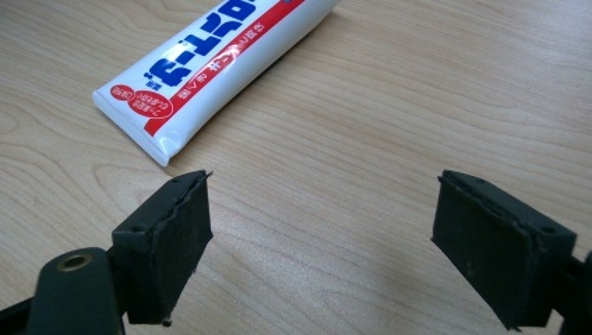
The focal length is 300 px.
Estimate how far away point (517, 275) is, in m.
0.066
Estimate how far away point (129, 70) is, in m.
0.150
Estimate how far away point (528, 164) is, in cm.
14.2
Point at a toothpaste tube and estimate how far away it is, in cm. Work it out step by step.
Location: (164, 98)
Edge pixels: (191, 25), (246, 84)
Size in pixels = √((246 - 191)² + (84 - 25)²) = 81 px
Real size ≈ 4.1 cm
Distance from the camera = focal length · real size / size in pixels = 300 · 4.1 / 81 = 15.2 cm
